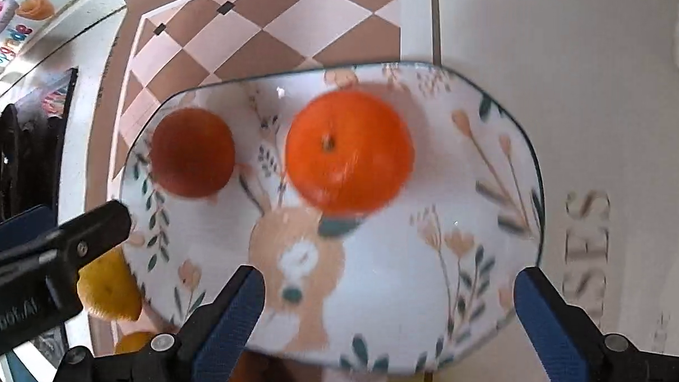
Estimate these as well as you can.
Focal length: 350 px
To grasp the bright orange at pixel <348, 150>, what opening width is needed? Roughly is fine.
0.06 metres

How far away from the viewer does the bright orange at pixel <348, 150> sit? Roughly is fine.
0.15 metres

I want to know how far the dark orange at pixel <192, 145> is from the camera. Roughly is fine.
0.17 metres

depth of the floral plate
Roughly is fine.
0.18 metres

